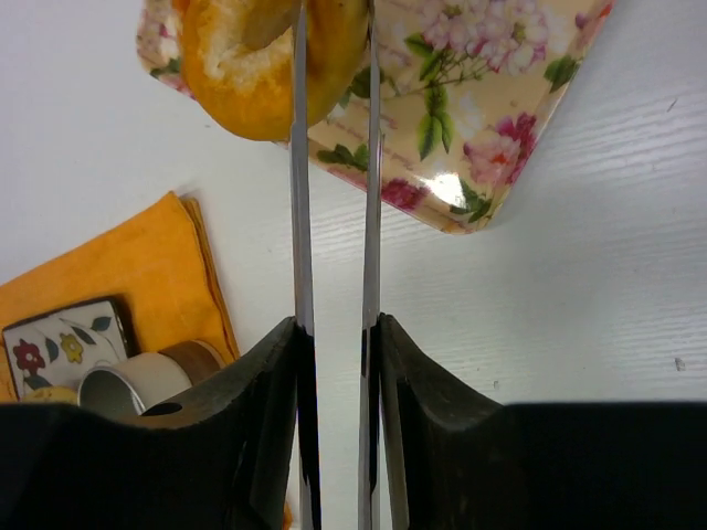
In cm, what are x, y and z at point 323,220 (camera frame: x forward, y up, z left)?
(28.9, 3.2, 2.1)

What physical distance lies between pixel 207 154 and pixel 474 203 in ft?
0.66

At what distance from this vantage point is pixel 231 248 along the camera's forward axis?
0.33 meters

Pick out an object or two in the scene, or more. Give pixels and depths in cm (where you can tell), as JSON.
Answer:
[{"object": "floral tray", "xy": [486, 122], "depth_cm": 23.0}, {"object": "ring-shaped bread", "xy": [260, 66]}]

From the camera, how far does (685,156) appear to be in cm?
19.7

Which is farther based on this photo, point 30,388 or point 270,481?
point 30,388

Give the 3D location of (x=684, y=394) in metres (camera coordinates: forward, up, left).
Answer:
(0.212, -0.062, -0.162)

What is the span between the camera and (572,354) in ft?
0.76

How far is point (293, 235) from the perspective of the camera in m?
0.29

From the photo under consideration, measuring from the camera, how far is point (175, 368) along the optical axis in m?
0.31

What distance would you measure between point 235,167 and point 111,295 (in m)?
0.17

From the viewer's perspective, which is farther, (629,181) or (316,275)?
(316,275)

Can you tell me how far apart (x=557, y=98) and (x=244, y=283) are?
0.774 ft

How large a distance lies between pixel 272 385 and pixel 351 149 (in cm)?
20.4

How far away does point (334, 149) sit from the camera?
272 millimetres

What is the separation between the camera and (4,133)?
0.44 meters

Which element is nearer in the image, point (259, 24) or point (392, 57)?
point (259, 24)

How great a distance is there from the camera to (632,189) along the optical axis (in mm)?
209
